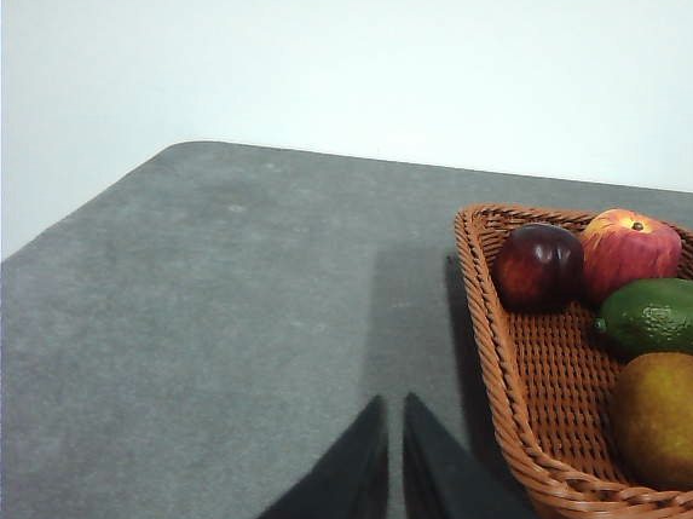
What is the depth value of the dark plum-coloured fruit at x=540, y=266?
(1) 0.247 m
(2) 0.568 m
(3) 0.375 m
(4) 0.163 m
3
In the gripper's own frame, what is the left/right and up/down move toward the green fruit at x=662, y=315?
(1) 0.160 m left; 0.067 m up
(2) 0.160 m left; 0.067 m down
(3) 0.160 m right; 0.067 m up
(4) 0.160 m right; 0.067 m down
4
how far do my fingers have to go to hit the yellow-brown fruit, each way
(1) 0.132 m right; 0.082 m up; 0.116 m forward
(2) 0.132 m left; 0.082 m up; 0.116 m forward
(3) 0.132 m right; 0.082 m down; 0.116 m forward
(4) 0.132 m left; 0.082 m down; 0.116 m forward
3
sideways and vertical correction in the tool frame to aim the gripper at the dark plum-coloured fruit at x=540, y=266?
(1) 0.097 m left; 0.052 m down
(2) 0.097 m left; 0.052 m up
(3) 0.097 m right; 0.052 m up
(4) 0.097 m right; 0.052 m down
4
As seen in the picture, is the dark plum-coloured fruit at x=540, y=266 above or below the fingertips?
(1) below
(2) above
2
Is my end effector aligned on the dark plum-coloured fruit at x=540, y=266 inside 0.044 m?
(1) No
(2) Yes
1
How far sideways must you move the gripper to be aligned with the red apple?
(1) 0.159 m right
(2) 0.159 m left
1
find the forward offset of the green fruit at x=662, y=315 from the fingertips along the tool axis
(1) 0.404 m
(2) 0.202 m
2
